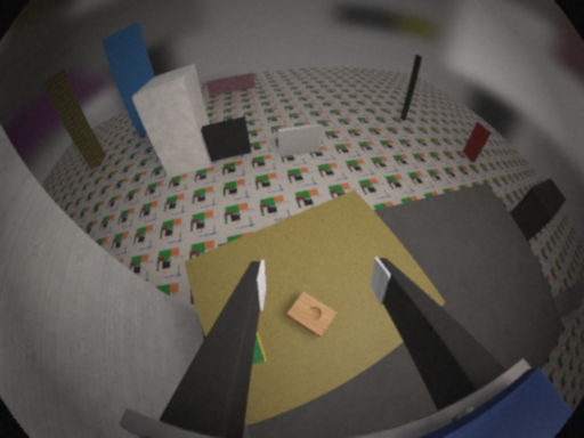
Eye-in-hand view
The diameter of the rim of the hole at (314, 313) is 2.8 cm.
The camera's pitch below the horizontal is 54 deg.
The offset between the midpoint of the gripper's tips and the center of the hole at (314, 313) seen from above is 4.2 cm.
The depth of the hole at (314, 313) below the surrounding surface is 1.1 cm.
